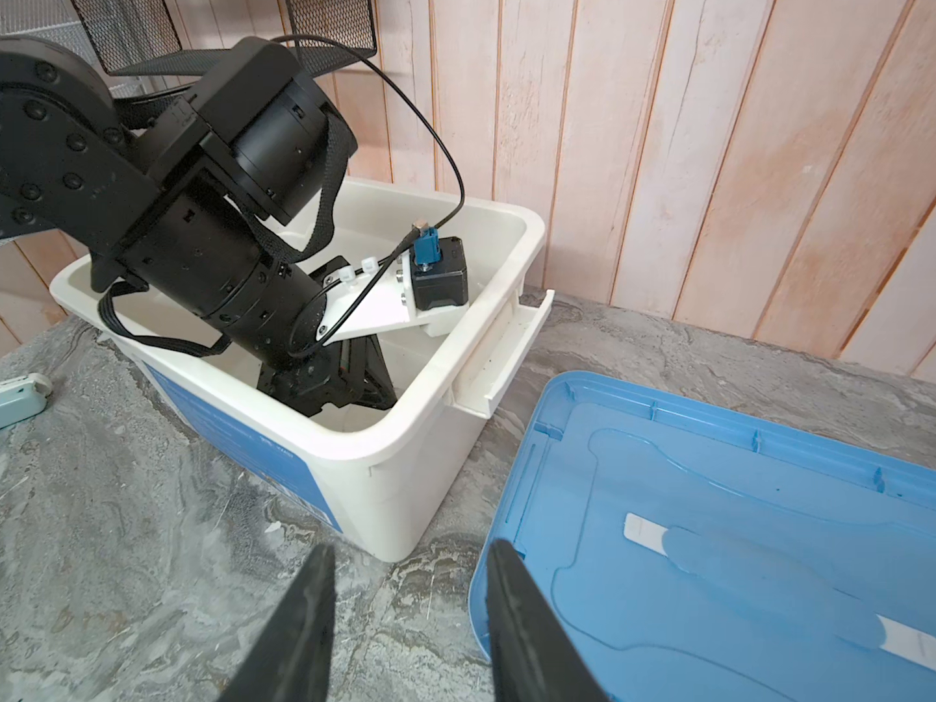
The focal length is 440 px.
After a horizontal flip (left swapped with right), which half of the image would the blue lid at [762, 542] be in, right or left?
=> left
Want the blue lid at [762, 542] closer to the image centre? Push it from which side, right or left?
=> right
